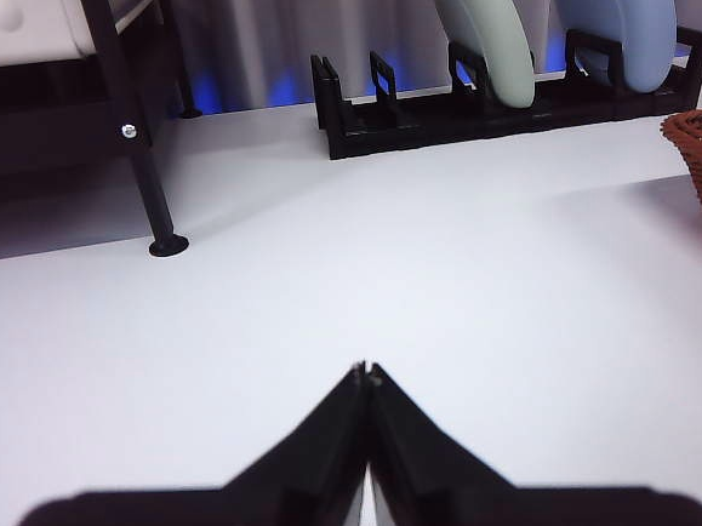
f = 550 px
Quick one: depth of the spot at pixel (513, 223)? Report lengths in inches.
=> About 16.2 inches.
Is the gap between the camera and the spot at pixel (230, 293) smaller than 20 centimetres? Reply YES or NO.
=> NO.
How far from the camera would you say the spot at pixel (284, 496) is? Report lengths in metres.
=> Approximately 0.056 metres.
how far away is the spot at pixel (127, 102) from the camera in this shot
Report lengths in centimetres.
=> I'd estimate 35.8 centimetres.
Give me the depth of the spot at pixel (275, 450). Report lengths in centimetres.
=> Somewhere near 9.0 centimetres.
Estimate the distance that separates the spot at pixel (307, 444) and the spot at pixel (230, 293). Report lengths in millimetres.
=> They're about 282 millimetres apart.
